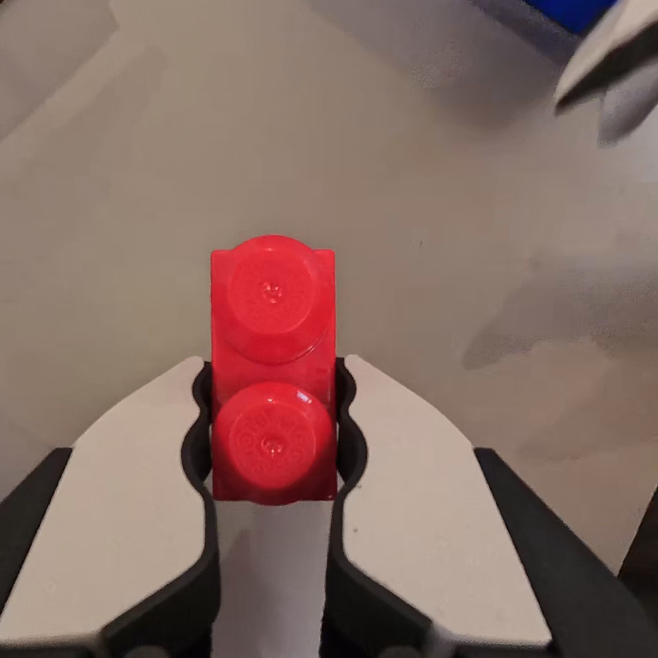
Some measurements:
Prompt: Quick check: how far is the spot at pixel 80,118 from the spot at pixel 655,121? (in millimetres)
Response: 377 mm

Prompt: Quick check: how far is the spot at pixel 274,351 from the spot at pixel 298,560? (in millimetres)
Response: 167 mm

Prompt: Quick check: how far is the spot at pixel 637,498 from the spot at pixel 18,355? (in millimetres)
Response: 345 mm

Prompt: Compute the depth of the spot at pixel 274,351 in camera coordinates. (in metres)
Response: 0.106 m

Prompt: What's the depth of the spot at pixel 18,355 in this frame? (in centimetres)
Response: 23.9 cm

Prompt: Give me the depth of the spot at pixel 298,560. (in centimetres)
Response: 23.0 cm

